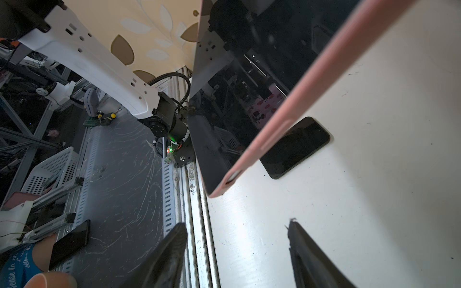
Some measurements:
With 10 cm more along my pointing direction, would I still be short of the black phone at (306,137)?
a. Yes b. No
a

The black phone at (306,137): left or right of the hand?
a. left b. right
b

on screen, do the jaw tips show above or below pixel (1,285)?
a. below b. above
b

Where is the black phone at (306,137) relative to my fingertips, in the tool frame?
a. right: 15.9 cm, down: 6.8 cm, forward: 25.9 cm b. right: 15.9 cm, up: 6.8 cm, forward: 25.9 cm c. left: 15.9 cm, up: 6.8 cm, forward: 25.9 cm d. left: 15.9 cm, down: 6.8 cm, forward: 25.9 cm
a

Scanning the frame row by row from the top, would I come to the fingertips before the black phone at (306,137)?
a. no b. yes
a

